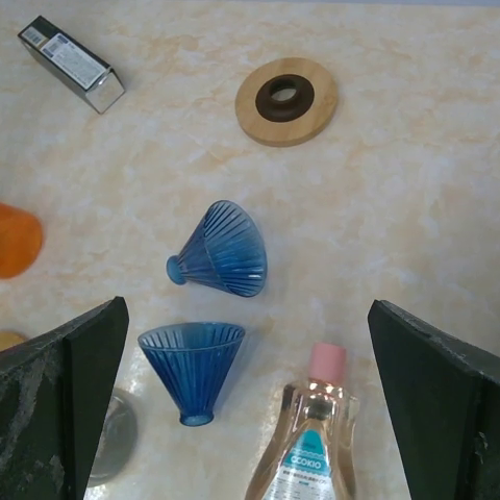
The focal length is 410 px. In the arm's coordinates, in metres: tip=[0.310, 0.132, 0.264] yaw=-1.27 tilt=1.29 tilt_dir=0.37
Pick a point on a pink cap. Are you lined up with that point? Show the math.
Pink cap: pixel (326, 361)
Where the gripper would land, going straight down: (306, 377)
Offset right in the image ≈ 0.016 m
Offset up in the image ≈ 0.013 m
Image right, in the arm's axes = (cos(yaw), sin(yaw)) = (cos(-1.27), sin(-1.27)) = (0.296, -0.955)
Image up, in the arm's axes = (-sin(yaw), cos(yaw)) = (0.955, 0.296)
Move = offset right × image right + offset up × image up = 0.016 × (0.296, -0.955) + 0.013 × (0.955, 0.296) = (0.017, -0.011) m
New position = tip + move = (0.310, 0.132) + (0.017, -0.011) = (0.327, 0.121) m
Length of the move = √(0.017² + (-0.011)²) = 0.02025 m
Lined up (within 0.02 m)? 0.02025 ≥ 0.02, so no
